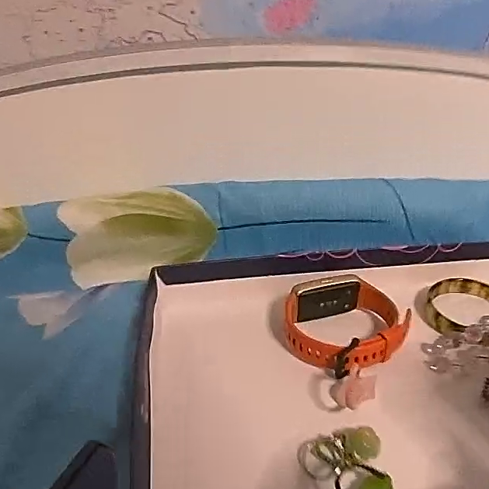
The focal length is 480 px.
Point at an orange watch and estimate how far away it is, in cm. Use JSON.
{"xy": [323, 298], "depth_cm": 28.1}
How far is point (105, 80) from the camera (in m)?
0.299
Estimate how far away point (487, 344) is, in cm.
26.4
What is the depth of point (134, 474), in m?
0.162
